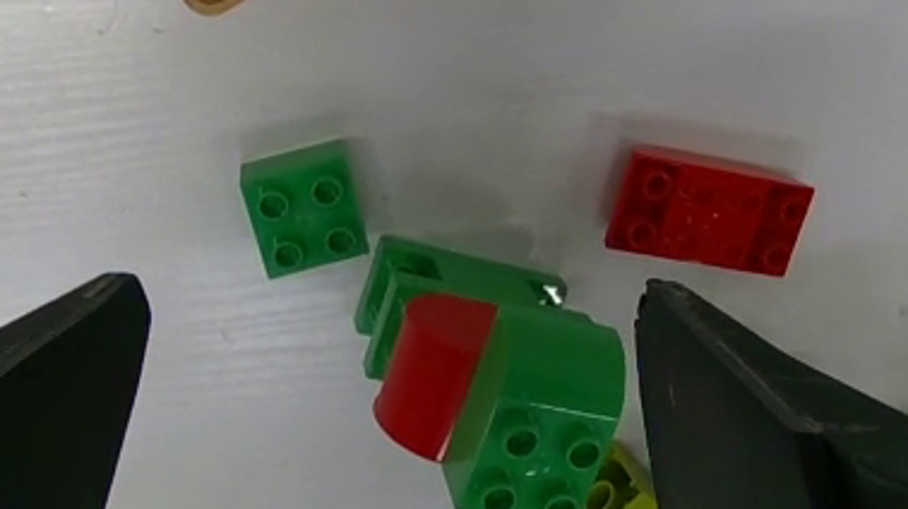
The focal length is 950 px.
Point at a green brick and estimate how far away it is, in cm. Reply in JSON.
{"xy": [299, 193], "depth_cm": 27.3}
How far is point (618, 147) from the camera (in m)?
0.304
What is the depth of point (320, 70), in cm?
28.2
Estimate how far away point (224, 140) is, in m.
0.284
